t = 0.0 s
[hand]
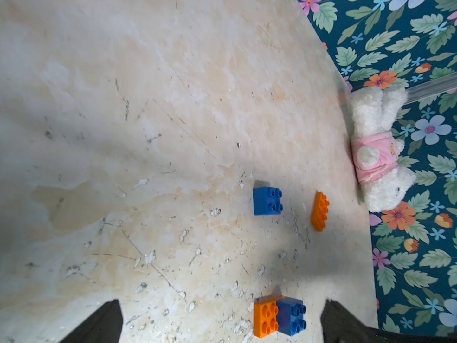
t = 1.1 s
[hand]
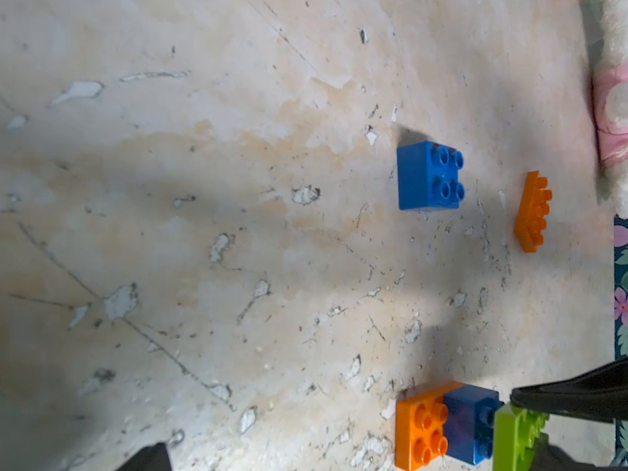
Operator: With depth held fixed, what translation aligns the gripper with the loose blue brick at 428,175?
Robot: 0.037 meters to the right, 0.032 meters up
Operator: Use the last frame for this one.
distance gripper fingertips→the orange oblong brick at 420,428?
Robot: 0.111 meters
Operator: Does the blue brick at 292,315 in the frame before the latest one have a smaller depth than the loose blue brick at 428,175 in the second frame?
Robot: No
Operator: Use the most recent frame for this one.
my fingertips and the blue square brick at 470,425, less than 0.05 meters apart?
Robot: No
